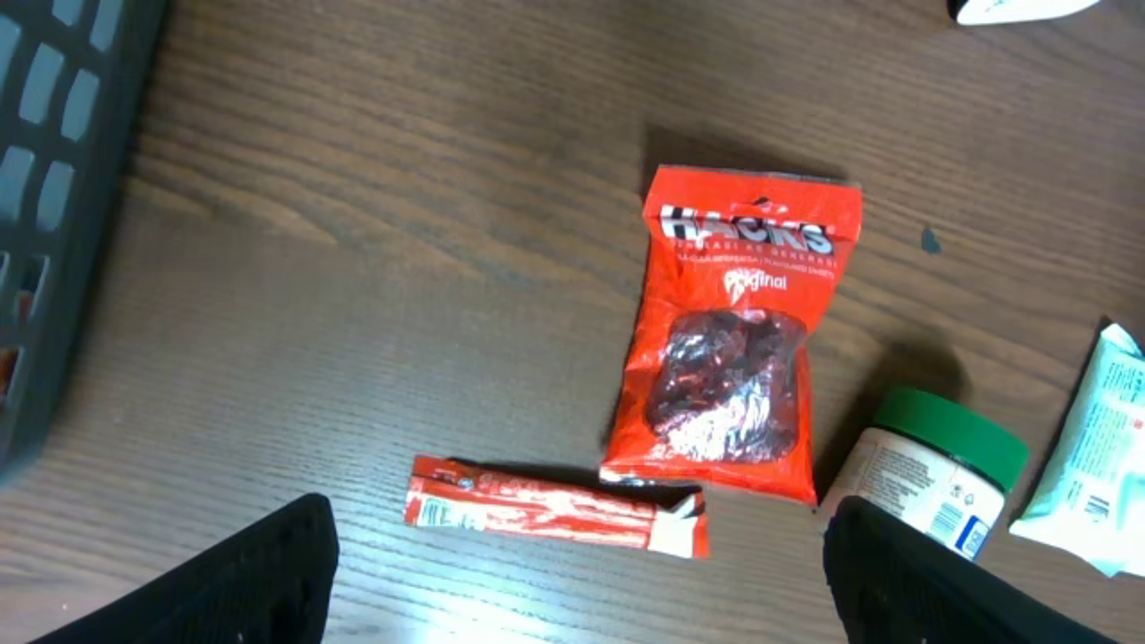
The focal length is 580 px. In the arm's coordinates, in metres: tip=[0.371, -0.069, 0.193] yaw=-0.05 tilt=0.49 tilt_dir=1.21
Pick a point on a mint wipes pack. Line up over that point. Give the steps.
Mint wipes pack: at (1083, 517)
Where the gripper would land: (512, 391)
Offset right in the picture ≈ 0.319 m
Offset up in the picture ≈ -0.073 m
Picture right, in the arm's axes = (cos(yaw), sin(yaw)) = (cos(-0.05), sin(-0.05)) = (0.999, -0.050)
Picture up, in the arm's axes = (-sin(yaw), cos(yaw)) = (0.050, 0.999)
Move = offset right × picture right + offset up × picture up = 0.319 × (0.999, -0.050) + (-0.073) × (0.050, 0.999) = (0.315, -0.089) m
New position = tip + move = (0.371, -0.069) + (0.315, -0.089) = (0.686, -0.158) m
Distance to move = √(0.315² + (-0.089)²) = 0.327 m
Lined up to begin with (within 0.02 m)? 0.327 ≥ 0.02, so no
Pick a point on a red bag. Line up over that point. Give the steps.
Red bag: at (754, 231)
Where the gripper would land: (512, 391)
Offset right in the picture ≈ 0.112 m
Offset up in the picture ≈ 0.079 m
Picture right, in the arm's axes = (cos(yaw), sin(yaw)) = (cos(-0.05), sin(-0.05)) = (0.999, -0.050)
Picture up, in the arm's axes = (-sin(yaw), cos(yaw)) = (0.050, 0.999)
Move = offset right × picture right + offset up × picture up = 0.112 × (0.999, -0.050) + 0.079 × (0.050, 0.999) = (0.116, 0.073) m
New position = tip + move = (0.371, -0.069) + (0.116, 0.073) = (0.487, 0.004) m
Distance to move = √(0.116² + 0.073²) = 0.137 m
Lined up to begin with (within 0.02 m)? 0.137 ≥ 0.02, so no
